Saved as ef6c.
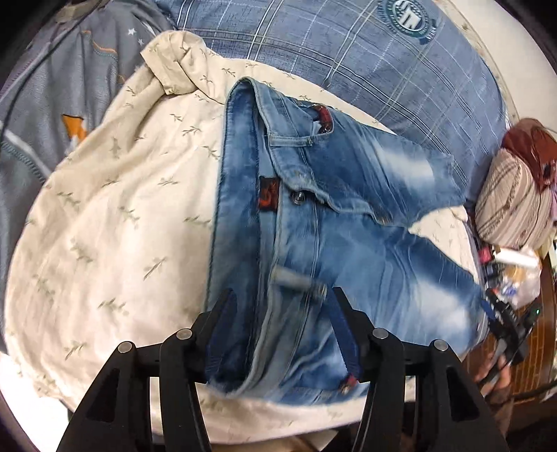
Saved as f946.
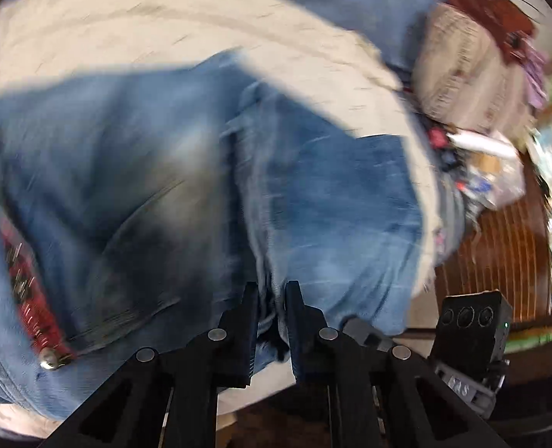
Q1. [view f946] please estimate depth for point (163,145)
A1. around 146 mm

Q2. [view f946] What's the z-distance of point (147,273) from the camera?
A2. around 128 mm

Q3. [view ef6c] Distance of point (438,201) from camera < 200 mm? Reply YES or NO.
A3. NO

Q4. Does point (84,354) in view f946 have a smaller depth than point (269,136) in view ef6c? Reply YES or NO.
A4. YES

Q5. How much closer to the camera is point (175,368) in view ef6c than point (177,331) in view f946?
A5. 72 mm

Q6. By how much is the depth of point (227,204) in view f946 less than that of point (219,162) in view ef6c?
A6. 53 mm

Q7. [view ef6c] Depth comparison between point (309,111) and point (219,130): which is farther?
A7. point (309,111)

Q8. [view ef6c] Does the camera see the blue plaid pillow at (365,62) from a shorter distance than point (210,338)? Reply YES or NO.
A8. NO

